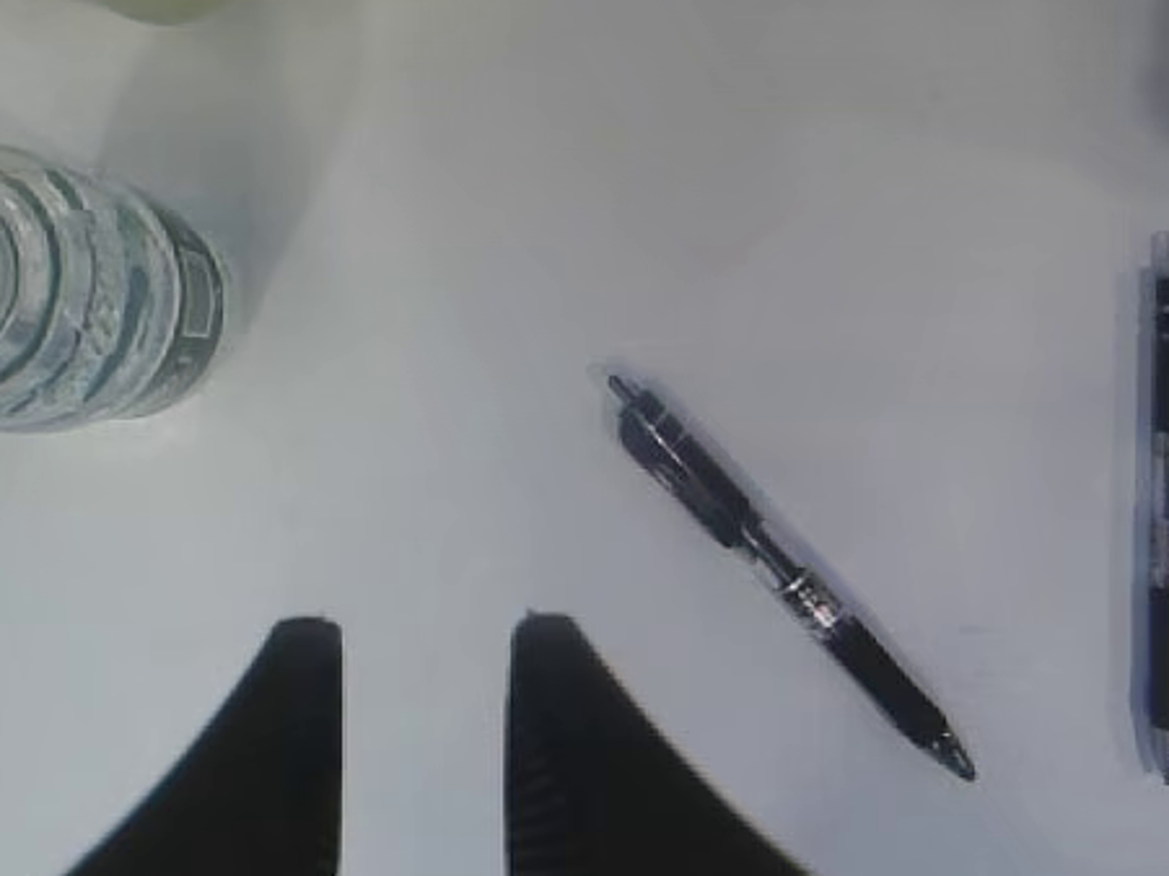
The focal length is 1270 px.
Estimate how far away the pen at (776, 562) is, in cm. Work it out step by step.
True size ≈ 14.0 cm
Endpoints: (615, 396), (971, 762)
Apparent size = sqrt((971 - 615)^2 + (762 - 396)^2) = 511 px
Distance = focal length * true size / apparent size = 1270 * 14.0 / 511 = 34.8 cm
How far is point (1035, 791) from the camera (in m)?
0.359
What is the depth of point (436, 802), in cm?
36.8
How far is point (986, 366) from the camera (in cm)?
35.8
